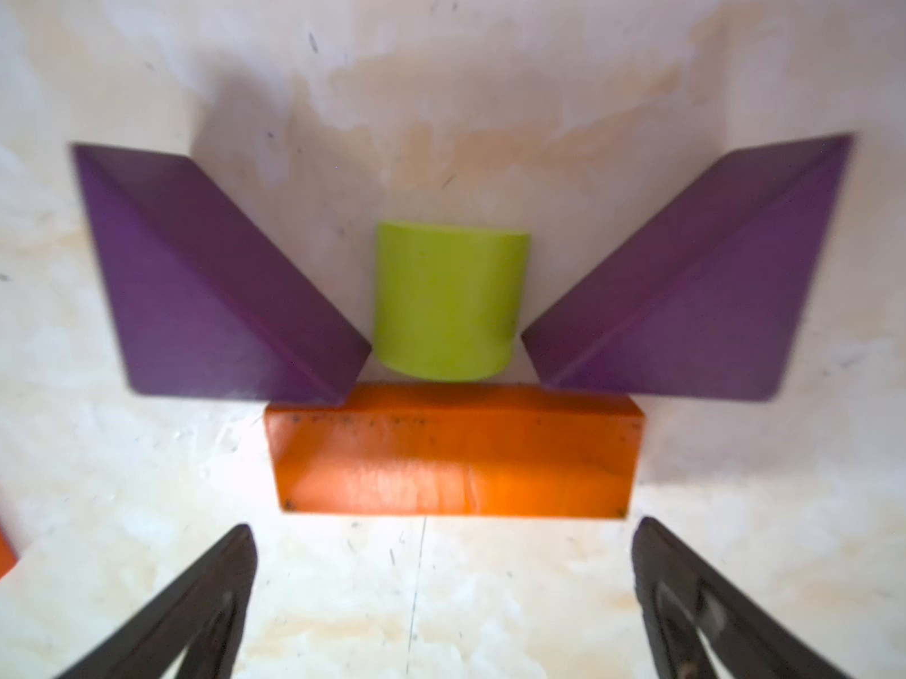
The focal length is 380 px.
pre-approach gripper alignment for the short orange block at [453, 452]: right 0.4 centimetres / up 2.2 centimetres
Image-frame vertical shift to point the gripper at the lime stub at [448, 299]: up
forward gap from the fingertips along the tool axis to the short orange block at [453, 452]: 0.9 centimetres
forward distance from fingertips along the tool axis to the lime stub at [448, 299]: 1.2 centimetres
